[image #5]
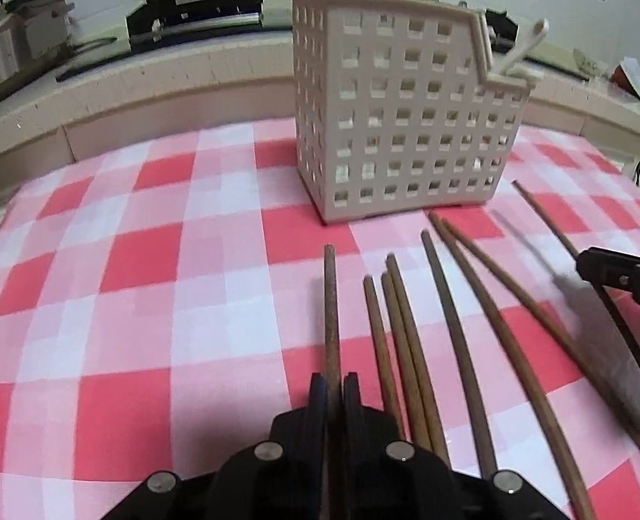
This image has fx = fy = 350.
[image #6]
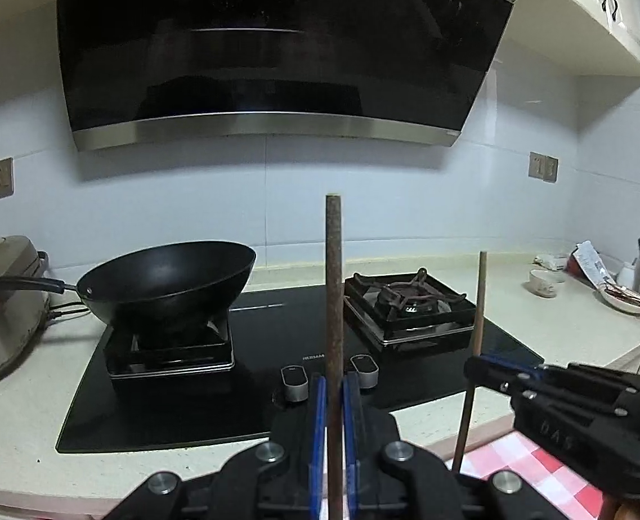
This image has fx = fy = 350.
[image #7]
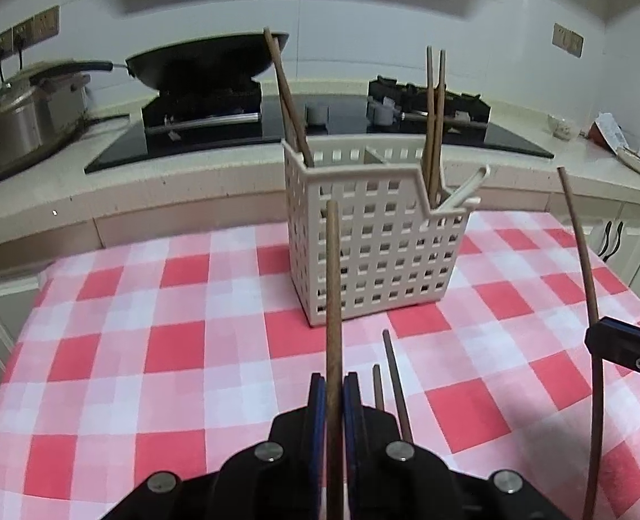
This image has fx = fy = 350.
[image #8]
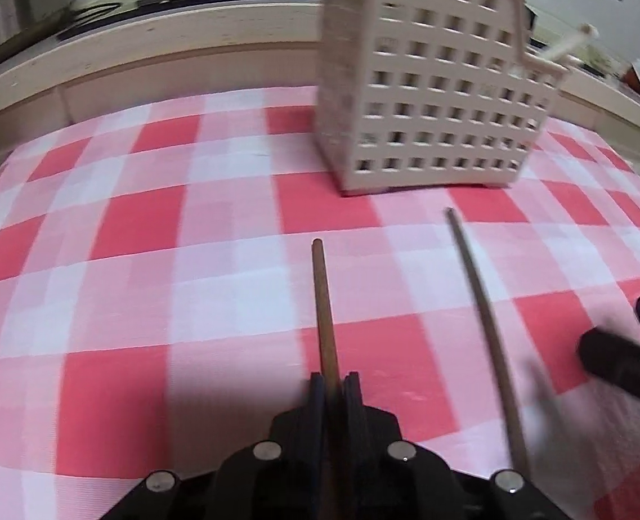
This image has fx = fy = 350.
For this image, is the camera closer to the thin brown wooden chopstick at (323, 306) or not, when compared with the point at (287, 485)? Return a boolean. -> false
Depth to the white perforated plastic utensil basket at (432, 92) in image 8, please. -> I'd estimate 163 mm.
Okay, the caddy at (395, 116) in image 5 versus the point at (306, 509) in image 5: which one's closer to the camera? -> The nearer one is the point at (306, 509) in image 5.
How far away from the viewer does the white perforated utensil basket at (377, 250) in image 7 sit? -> It's roughly 274 mm from the lens.
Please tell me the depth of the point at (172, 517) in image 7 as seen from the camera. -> Approximately 50 mm.
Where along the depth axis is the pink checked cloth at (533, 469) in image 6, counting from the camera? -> 392 mm or so.
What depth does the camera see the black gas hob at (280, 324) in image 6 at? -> Approximately 660 mm.
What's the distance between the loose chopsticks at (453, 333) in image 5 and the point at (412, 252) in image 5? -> That's roughly 64 mm.
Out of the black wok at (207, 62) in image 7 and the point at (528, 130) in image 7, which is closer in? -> The black wok at (207, 62) in image 7 is nearer the lens.
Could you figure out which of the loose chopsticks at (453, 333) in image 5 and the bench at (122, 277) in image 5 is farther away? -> It's the bench.
